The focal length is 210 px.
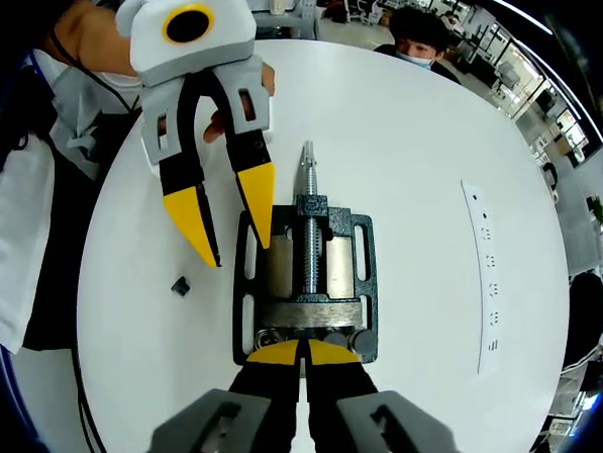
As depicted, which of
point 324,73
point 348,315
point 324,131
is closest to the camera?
point 348,315

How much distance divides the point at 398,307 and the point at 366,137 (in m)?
0.225

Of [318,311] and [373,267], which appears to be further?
[373,267]

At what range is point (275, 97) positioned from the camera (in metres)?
0.295

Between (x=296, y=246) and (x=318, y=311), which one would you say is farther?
(x=296, y=246)

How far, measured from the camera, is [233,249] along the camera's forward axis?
0.674 feet

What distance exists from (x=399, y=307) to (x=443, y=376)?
0.118 metres

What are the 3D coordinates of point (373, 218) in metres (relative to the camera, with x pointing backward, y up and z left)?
(-0.228, 0.009, -0.079)

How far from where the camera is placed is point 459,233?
0.232 m

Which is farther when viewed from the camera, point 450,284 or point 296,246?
point 450,284

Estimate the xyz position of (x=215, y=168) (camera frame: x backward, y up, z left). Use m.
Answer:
(-0.239, 0.072, 0.104)

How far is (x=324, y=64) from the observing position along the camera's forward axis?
1.158 feet

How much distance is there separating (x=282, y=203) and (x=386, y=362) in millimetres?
201

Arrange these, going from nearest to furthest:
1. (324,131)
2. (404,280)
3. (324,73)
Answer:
(404,280)
(324,131)
(324,73)

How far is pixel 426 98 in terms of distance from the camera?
1.139ft

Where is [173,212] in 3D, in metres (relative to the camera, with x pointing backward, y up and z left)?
(-0.108, 0.009, 0.074)

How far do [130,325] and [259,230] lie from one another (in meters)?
0.204

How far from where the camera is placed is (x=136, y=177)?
230mm

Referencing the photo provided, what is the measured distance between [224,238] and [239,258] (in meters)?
0.028

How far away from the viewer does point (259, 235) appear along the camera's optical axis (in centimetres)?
12.2

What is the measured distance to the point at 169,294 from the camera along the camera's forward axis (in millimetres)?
183

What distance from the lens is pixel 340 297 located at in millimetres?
171

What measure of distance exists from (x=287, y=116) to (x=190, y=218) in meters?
0.231
